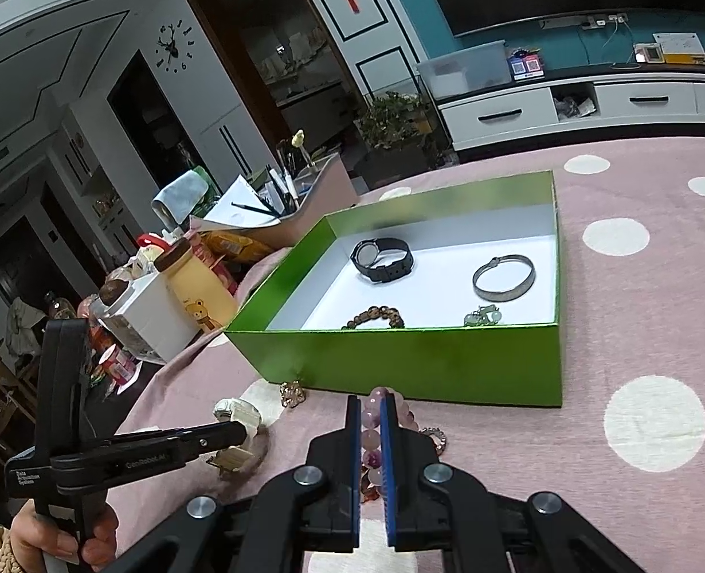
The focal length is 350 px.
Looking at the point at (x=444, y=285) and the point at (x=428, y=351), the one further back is the point at (x=444, y=285).
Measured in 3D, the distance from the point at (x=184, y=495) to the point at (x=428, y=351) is 26.3 cm.
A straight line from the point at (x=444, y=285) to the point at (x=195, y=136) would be 319.3 cm long.
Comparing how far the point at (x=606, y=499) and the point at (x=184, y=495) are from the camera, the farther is the point at (x=184, y=495).
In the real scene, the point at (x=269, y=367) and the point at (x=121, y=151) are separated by 394.0 cm, point to point.
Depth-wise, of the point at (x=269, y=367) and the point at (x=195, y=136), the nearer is the point at (x=269, y=367).
